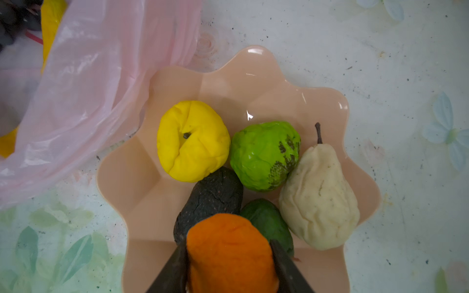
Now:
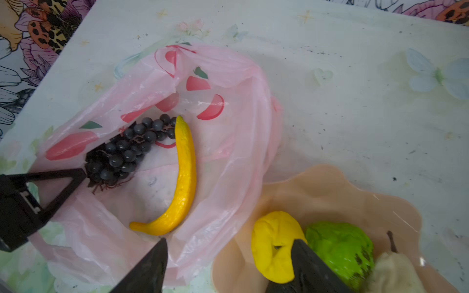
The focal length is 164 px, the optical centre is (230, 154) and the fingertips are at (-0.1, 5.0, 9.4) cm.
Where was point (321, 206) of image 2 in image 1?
[255, 112]
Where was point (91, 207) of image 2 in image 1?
out of view
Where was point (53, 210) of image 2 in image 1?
out of view
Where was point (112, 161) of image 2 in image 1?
out of view
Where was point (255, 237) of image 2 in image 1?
[159, 127]
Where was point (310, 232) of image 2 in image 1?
[237, 133]
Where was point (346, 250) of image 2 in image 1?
[269, 138]
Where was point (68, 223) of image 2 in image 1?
out of view
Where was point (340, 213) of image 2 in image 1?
[275, 117]
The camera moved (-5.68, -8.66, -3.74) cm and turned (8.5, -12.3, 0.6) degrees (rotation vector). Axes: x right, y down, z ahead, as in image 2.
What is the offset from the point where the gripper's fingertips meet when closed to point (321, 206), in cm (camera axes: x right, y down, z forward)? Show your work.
In image 1: (255, 112)
Lens distortion: small, but non-square pixels can throw off triangulation
Estimated depth ≈ 23.2 cm
Right of the camera ≈ 12.9 cm
Down from the camera ≈ 6.9 cm
From the fingertips = (right, down, depth) − fingertips = (12.9, 6.9, 23.2) − (-0.1, 5.0, 9.4) = (13.0, 1.9, 13.8) cm
Between the fingers? no
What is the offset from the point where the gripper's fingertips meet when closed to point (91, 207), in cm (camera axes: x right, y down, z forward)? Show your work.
In image 1: out of view, so can't triangulate
Estimated depth ≈ 22.8 cm
Right of the camera ≈ -19.2 cm
Down from the camera ≈ 6.9 cm
From the fingertips = (right, down, depth) − fingertips = (-19.2, 6.9, 22.8) − (-0.1, 5.0, 9.4) = (-19.1, 1.9, 13.4) cm
Between the fingers? no
